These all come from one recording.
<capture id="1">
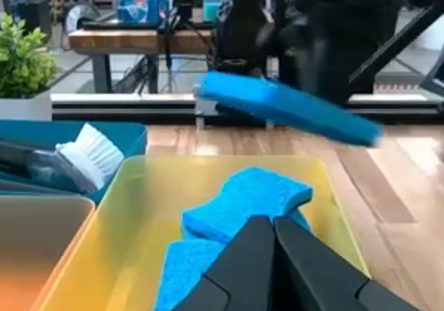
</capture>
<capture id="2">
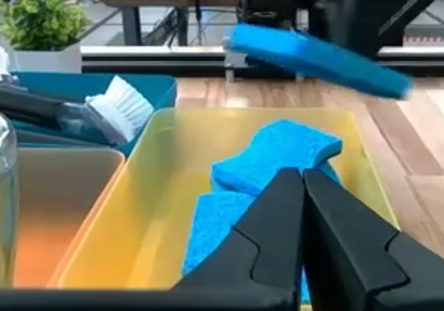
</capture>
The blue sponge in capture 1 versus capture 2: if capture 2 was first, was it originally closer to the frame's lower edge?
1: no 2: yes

1

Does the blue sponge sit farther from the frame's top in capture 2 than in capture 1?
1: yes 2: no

2

